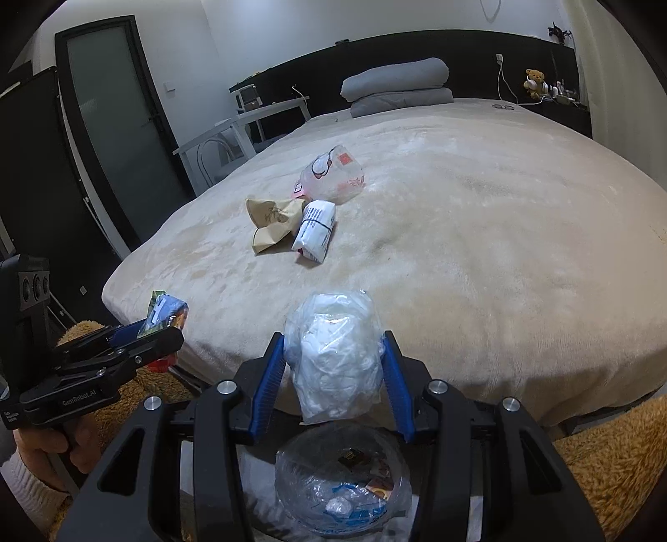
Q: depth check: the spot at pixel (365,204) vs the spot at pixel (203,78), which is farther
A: the spot at pixel (203,78)
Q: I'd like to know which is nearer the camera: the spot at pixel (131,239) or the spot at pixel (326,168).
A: the spot at pixel (326,168)
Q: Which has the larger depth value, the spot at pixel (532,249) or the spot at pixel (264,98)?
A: the spot at pixel (264,98)
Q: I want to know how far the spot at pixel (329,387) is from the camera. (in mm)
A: ~87 millimetres
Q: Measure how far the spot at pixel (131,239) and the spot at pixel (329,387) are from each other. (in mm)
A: ~1634 millimetres
